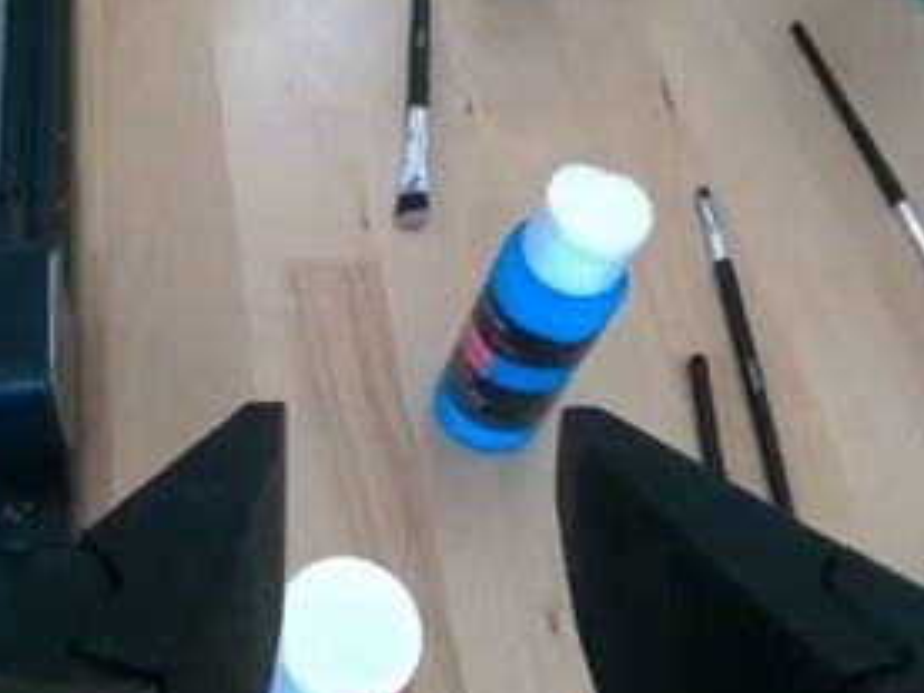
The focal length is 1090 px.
Operator: Moving the small red white-capped bottle at (x=349, y=624) horizontally to reach the blue bottle at (x=557, y=279): right or left?
(A) left
(B) right
Robot: (B) right
Operator: To drag the small red white-capped bottle at (x=349, y=624) across to the blue bottle at (x=557, y=279), does it go up or down in the image?
(A) down
(B) up
Robot: (B) up
Operator: Is the blue bottle at (x=557, y=279) too wide for fingers limited to a 2 cm opening?
(A) No
(B) Yes
Robot: (B) Yes
